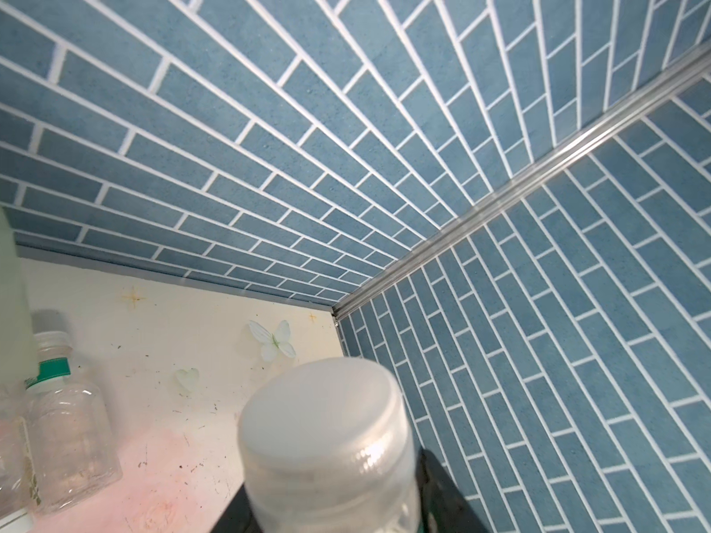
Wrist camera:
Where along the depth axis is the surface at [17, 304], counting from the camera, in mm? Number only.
123

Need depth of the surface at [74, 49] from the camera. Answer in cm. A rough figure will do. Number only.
26

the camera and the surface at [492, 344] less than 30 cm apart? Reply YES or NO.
NO.

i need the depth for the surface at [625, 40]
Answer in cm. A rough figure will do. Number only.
45

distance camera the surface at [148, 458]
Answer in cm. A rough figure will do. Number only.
34

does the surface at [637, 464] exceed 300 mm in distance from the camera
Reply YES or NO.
YES.

